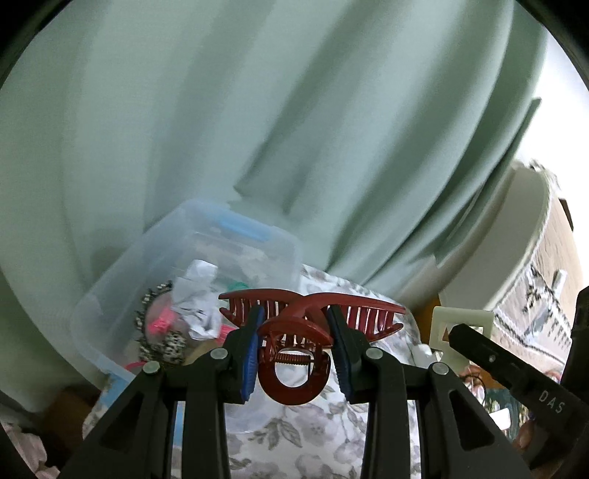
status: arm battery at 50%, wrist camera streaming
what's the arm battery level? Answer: the arm battery is at 50%.
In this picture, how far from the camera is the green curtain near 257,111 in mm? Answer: 354 millimetres.
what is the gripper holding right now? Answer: it's holding a dark red hair claw clip.
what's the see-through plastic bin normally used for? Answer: storing small items
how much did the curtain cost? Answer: can't tell from the photo
